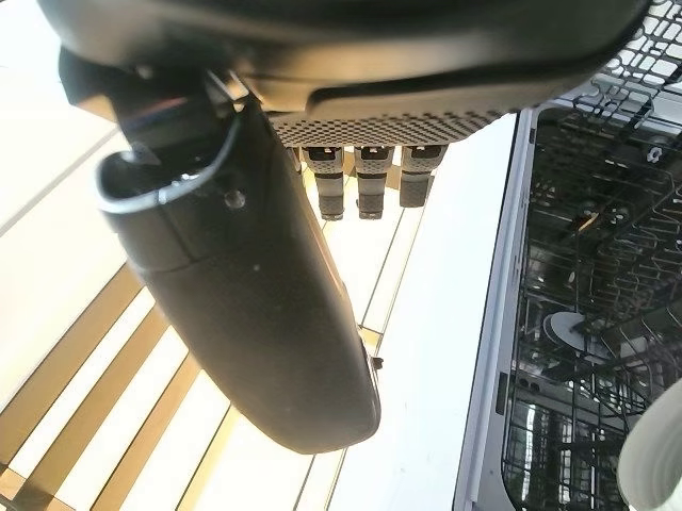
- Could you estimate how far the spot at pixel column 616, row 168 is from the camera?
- ~46 cm
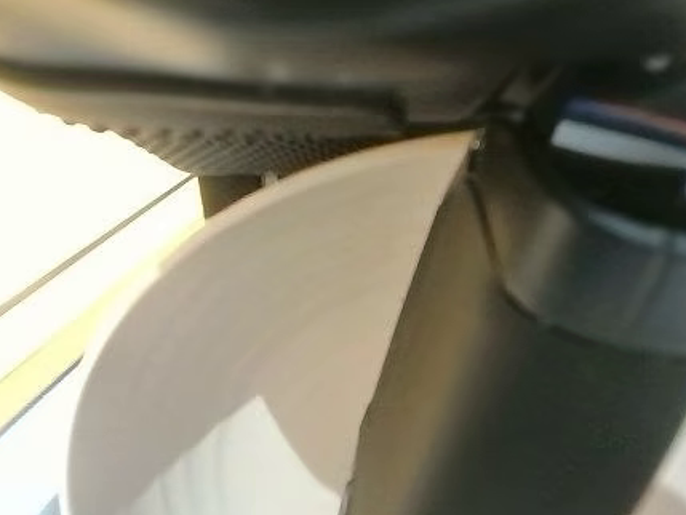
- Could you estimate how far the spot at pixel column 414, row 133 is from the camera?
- ~7 cm
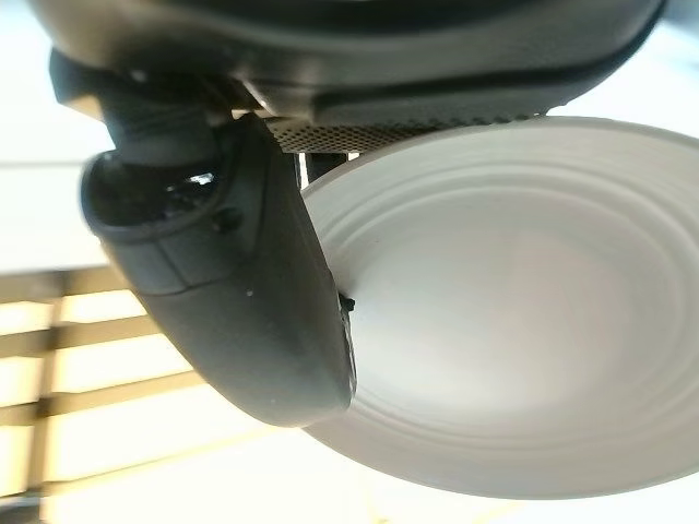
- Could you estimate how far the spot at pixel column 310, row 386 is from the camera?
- ~8 cm
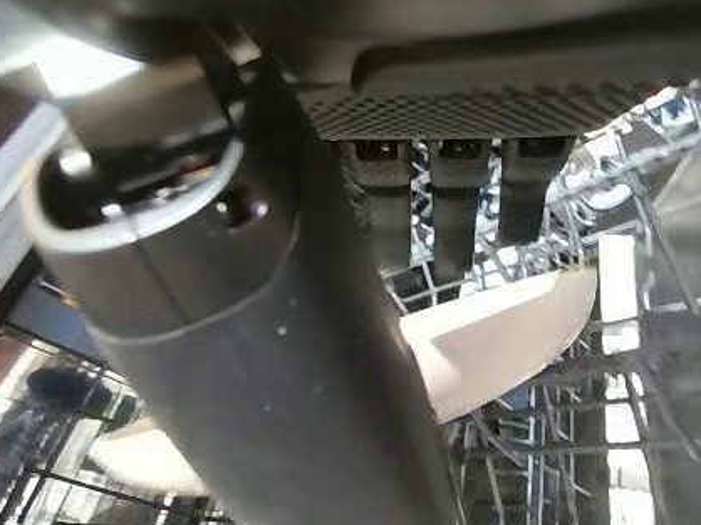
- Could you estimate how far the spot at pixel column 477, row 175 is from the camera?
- ~13 cm
